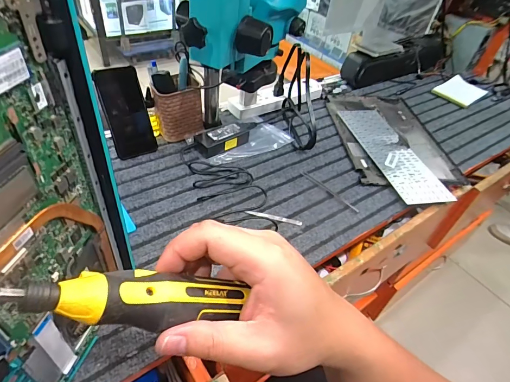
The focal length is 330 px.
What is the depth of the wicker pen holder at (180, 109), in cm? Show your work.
Edges: (190, 75), (202, 130)
True span ≈ 11.2 cm
Span in pixels = √((202 − 190)² + (130 − 75)²) = 56 px
Depth = focal length × true span / span in pixels = 330 × 11.2 / 56 = 66.0 cm
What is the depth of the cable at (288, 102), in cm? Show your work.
Edges: (294, 43), (303, 150)
True span ≈ 22.6 cm
Span in pixels = √((303 − 294)² + (150 − 43)²) = 107 px
Depth = focal length × true span / span in pixels = 330 × 22.6 / 107 = 69.7 cm
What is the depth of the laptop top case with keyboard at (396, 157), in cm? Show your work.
Edges: (343, 95), (431, 203)
True span ≈ 30.9 cm
Span in pixels = √((431 − 343)² + (203 − 95)²) = 139 px
Depth = focal length × true span / span in pixels = 330 × 30.9 / 139 = 73.4 cm
